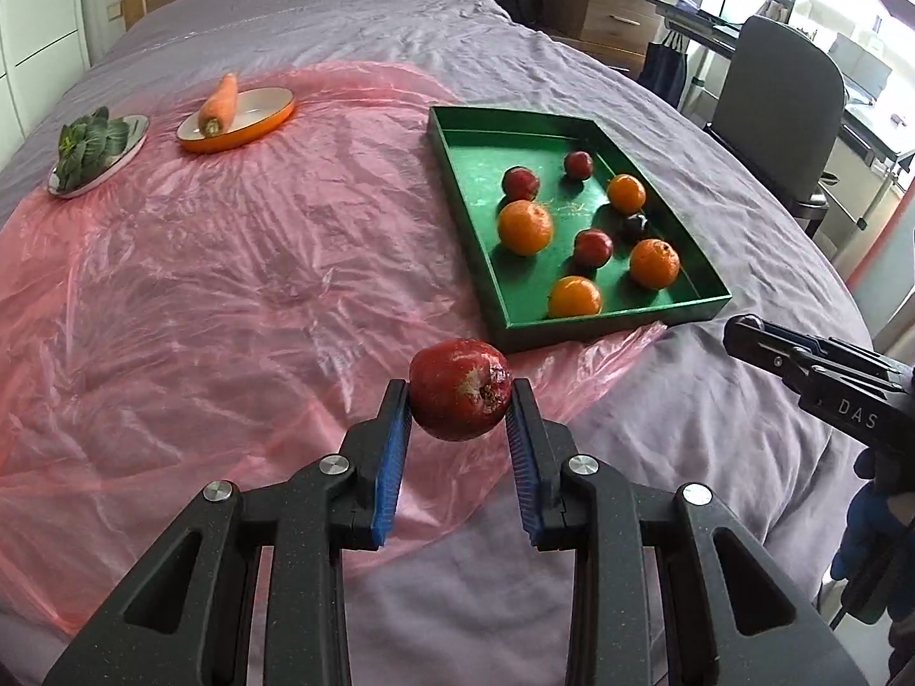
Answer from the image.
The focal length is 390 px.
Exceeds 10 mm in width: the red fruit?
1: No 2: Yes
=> 2
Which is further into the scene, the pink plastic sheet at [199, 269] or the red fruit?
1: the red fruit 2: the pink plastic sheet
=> 2
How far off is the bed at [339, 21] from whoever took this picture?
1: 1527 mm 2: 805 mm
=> 2
